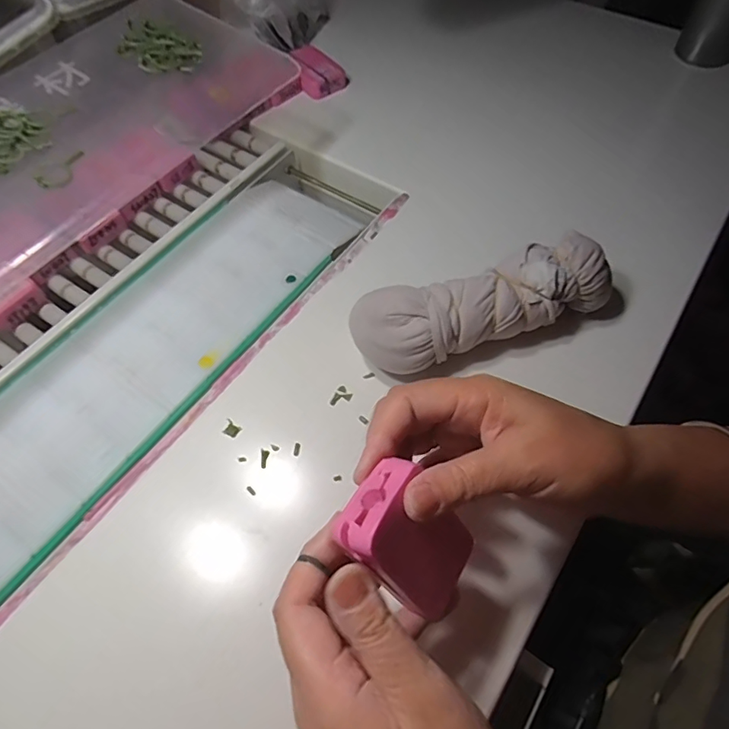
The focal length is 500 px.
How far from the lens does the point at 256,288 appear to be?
1.317ft

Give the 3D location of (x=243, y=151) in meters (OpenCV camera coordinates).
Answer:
(-0.123, -0.216, 0.503)

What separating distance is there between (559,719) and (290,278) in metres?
0.36

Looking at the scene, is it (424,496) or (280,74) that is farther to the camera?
(280,74)

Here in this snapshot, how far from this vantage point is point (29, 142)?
34.2cm

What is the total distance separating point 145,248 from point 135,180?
0.06 m

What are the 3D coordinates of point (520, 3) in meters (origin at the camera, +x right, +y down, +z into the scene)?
(0.219, -0.509, 0.698)

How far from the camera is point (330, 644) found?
0.626 feet

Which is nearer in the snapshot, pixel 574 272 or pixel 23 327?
pixel 574 272

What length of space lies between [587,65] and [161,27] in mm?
639

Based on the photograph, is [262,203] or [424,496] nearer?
[424,496]

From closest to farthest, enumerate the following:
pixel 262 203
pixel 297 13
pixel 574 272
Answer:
pixel 574 272, pixel 262 203, pixel 297 13

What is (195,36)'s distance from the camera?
41.2 cm

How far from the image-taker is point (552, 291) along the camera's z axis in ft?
1.13

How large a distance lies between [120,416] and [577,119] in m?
0.89

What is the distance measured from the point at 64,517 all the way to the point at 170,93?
319mm

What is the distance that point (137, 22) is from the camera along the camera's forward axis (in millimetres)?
414

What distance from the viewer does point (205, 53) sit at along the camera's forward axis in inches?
15.95

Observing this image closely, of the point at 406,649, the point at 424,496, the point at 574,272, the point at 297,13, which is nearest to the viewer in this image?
the point at 406,649

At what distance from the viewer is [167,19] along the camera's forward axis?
1.367ft

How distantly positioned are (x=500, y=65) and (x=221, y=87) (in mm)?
608

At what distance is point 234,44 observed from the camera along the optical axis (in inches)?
16.16

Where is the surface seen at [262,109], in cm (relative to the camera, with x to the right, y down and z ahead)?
(-11.1, -27.8, 54.1)
